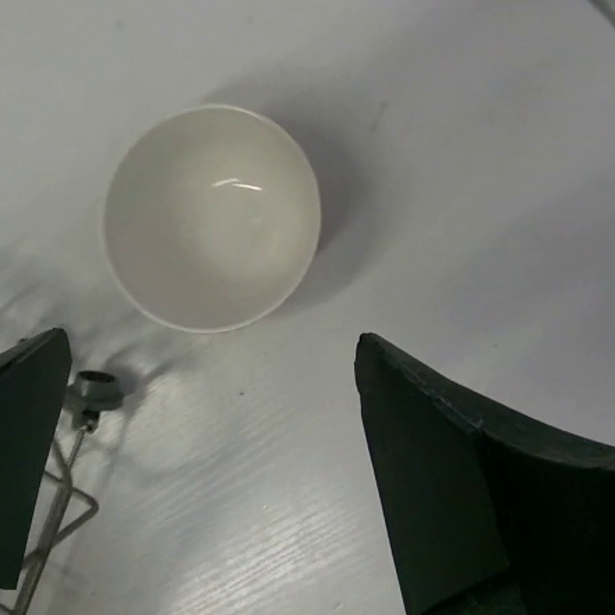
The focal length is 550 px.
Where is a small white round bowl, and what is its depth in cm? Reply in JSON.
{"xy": [212, 207], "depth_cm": 33.9}
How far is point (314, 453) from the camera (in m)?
0.314
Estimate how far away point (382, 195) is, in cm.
31.3
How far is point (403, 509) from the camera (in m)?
0.106
